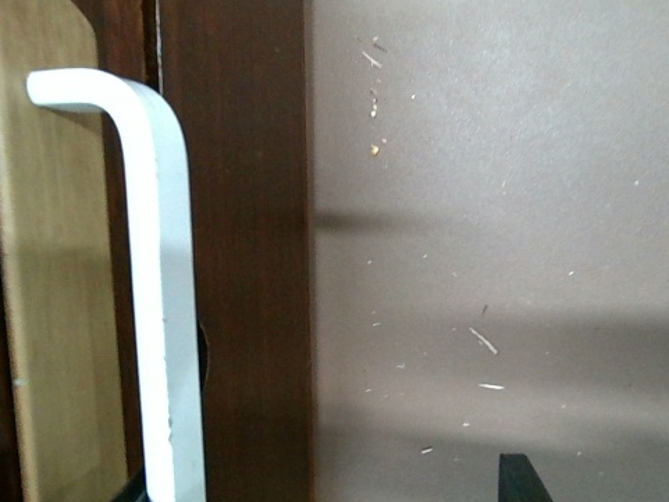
Query: From the camera's point of view, is point column 415, row 426 more than 60cm away? Return JSON.
Result: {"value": false}
Query: Point column 111, row 6 and point column 273, row 339: which is further from the camera? Return JSON.
Result: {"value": "point column 273, row 339"}
Query: Depth estimate for point column 636, row 264, please. Answer in cm. Return JSON.
Result: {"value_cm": 22.3}
Query: Distance of point column 11, row 143 from the lens (cm)? Return JSON.
Result: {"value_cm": 12.4}
Query: What depth would a depth sensor at the camera report for point column 45, row 477 (cm)? Return JSON.
Result: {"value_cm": 13.2}
Query: For the log: distance between point column 45, row 477 and point column 636, row 264 (cm)? Return JSON.
Result: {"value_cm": 22.4}
